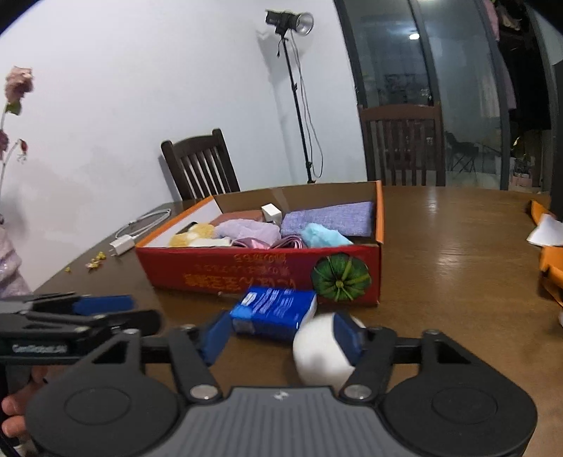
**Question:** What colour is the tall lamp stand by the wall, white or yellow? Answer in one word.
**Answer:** Black

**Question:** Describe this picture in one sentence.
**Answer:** A black gripper reaches over a brown table holding an open box of folded cloths, with chairs and a lamp on a tall stand behind it.

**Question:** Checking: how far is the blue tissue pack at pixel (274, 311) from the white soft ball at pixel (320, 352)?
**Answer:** 7.0cm

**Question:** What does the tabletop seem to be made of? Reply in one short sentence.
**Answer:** The tabletop seems to be made of wood.

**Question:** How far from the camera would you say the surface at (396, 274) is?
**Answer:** 28.8cm

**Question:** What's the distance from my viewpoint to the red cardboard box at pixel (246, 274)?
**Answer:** 28.0cm

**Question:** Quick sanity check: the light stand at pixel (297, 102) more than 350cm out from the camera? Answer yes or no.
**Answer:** no

